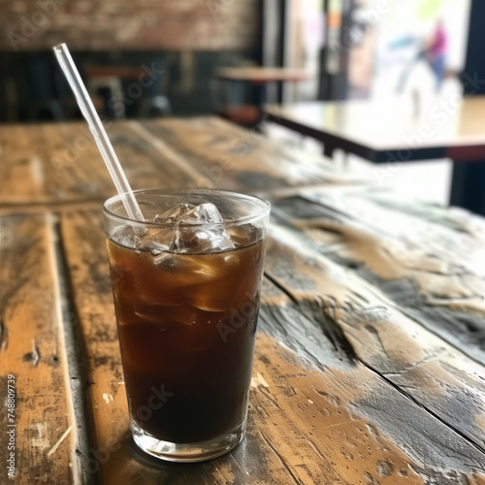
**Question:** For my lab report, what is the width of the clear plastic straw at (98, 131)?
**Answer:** 6 millimetres.

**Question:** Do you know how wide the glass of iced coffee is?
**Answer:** 68 millimetres.

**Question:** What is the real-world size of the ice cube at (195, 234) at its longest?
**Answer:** 38 millimetres.

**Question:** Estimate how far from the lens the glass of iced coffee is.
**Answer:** 444 millimetres.

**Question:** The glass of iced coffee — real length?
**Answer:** 132 millimetres.

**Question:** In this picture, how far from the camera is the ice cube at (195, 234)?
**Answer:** 433 millimetres.

